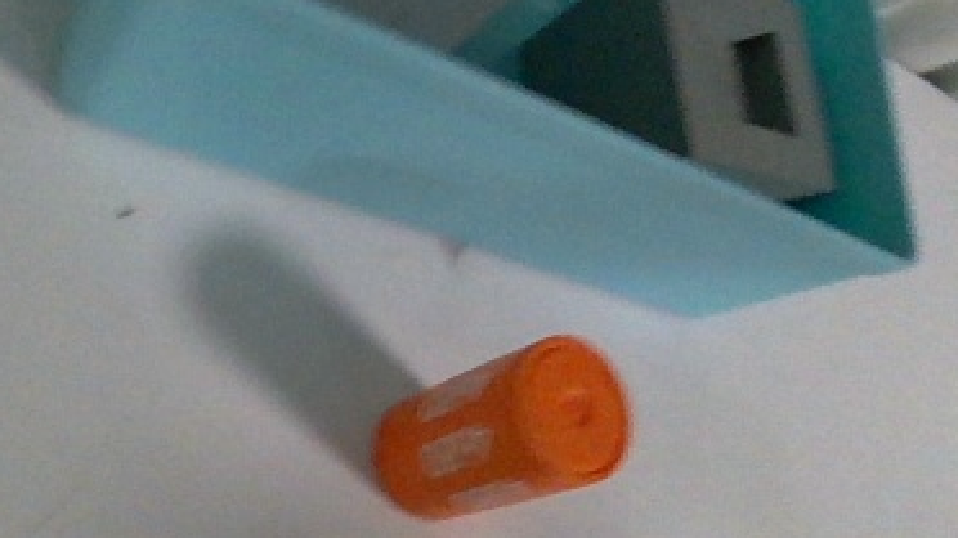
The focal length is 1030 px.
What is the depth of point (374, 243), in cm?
38.1
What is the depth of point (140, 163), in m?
0.337
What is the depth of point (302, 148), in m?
0.327
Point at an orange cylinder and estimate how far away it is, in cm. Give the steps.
Location: (531, 423)
Edge pixels: (478, 369), (522, 498)
Apparent size = √((522 − 478)² + (498 − 369)²) = 136 px
Real size ≈ 4.1 cm
Distance = focal length × real size ÷ apparent size = 1030 × 4.1 ÷ 136 = 31.1 cm
